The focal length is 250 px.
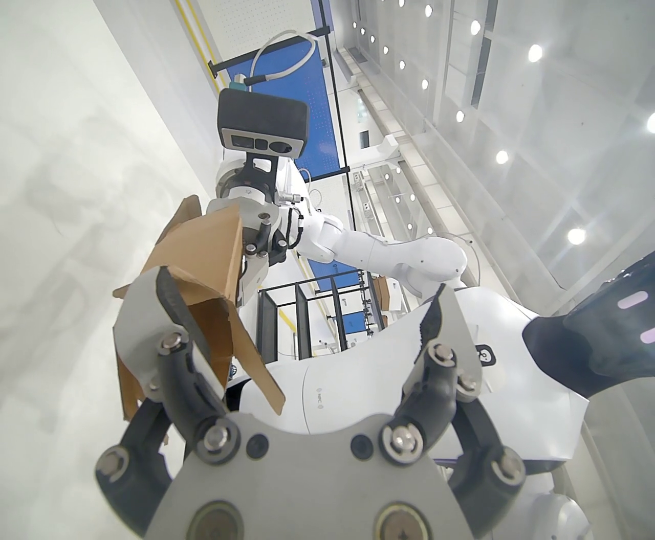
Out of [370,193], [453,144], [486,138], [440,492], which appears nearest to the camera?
[440,492]

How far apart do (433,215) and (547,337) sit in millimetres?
5268

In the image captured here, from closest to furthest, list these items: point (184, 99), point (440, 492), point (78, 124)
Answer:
point (440, 492) → point (78, 124) → point (184, 99)

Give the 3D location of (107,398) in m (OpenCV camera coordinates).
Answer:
(-0.240, 0.144, 0.270)

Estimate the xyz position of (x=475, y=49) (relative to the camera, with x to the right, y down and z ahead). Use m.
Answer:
(2.473, -3.431, 3.428)

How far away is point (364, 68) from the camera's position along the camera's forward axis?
19.368 ft

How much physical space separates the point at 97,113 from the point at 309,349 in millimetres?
2076

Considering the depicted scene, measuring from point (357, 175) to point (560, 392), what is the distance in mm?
6392

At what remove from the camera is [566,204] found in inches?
118.25

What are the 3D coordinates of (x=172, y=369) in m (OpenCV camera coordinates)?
(-0.039, 0.026, 0.067)

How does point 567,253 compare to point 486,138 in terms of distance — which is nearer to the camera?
point 567,253

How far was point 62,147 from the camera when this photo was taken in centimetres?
26.7

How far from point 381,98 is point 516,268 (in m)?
4.889

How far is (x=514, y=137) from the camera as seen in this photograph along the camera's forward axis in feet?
11.119

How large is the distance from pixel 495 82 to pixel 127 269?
506.6 cm

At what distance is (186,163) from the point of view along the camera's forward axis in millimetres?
546

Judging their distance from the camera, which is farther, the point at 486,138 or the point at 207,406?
the point at 486,138

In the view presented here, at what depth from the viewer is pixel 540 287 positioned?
3.693 m

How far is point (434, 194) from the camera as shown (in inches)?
198.51

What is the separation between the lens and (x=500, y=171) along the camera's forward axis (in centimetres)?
379.8

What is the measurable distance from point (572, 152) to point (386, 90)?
4.394m

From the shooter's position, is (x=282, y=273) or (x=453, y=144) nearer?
(x=282, y=273)

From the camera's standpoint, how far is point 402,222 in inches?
223.59
